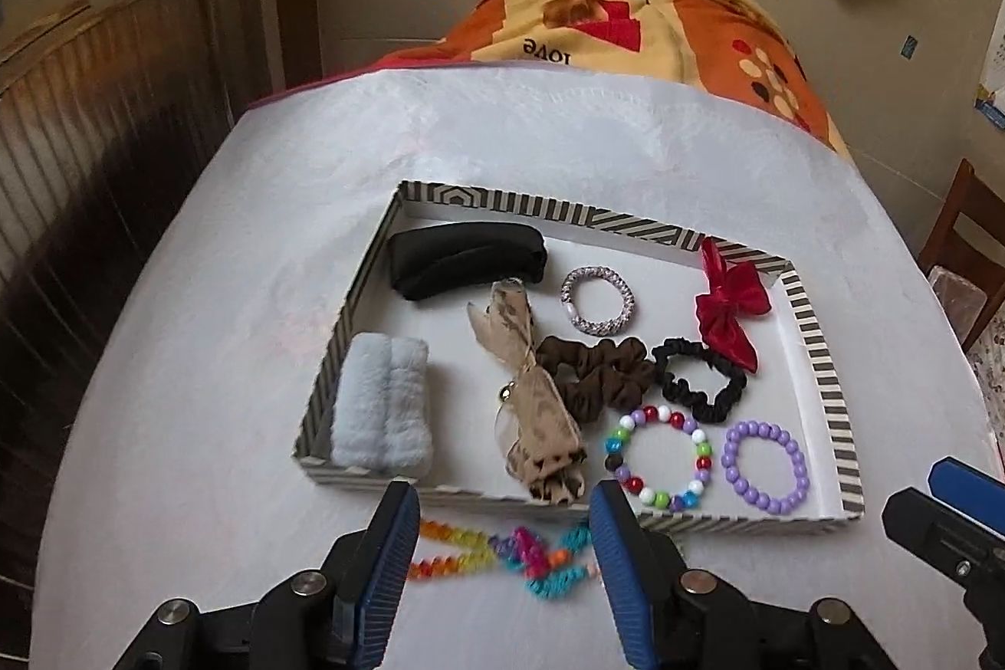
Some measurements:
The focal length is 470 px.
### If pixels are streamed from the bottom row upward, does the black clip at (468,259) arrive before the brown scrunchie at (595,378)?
no

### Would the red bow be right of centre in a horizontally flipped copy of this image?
no

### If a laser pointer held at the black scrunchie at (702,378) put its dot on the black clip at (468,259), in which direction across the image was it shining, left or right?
left

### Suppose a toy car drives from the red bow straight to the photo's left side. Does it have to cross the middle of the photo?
yes

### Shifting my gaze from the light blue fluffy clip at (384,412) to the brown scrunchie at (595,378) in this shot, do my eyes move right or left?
right

